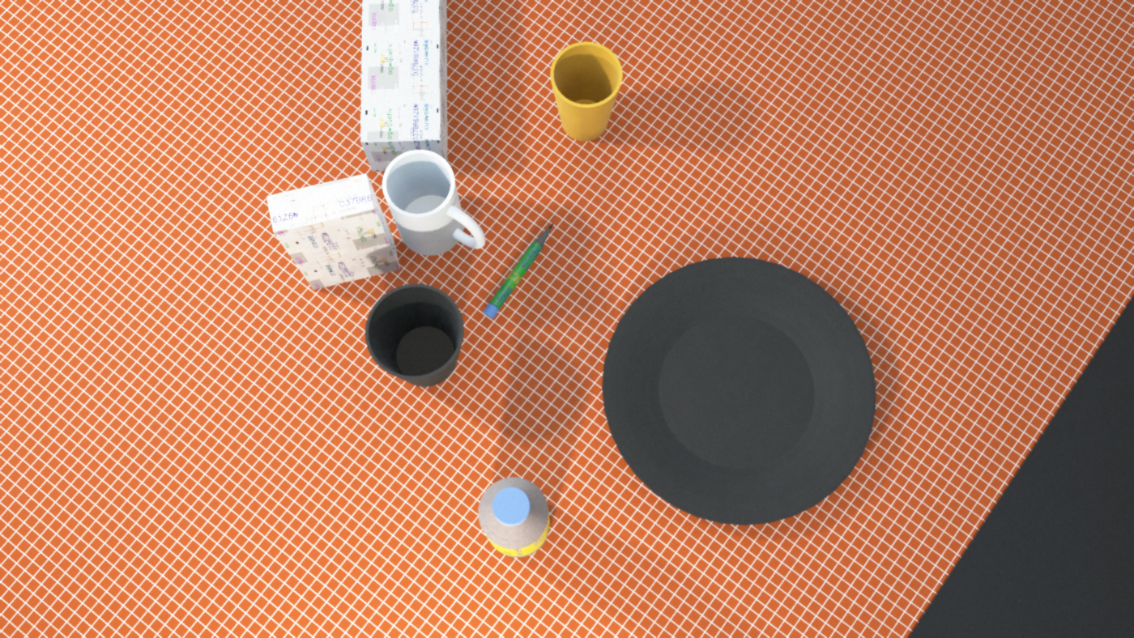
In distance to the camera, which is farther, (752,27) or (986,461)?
(752,27)

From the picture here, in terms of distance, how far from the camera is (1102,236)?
1210 millimetres

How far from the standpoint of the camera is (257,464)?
1.146 m

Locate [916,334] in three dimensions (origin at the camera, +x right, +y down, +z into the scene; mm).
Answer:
(342, 15, 1182)

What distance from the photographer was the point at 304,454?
1.149 metres

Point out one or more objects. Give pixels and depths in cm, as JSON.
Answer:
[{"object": "box", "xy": [334, 231], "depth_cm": 105.9}, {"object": "bottle", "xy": [514, 516], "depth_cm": 97.8}]

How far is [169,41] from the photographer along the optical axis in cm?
126.3

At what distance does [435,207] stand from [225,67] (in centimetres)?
27.2

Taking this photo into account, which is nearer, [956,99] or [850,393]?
[850,393]

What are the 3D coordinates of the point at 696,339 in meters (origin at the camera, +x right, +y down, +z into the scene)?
(0.126, 0.020, 1.176)

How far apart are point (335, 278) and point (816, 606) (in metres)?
0.550

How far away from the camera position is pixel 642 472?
1.126 m

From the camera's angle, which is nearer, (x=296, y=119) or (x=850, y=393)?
(x=850, y=393)

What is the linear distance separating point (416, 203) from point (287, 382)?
218 mm

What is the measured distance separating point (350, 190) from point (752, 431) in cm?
43.8

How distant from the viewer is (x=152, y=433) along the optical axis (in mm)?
1153

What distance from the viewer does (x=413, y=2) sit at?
1193mm

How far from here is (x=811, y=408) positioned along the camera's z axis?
1.158 m
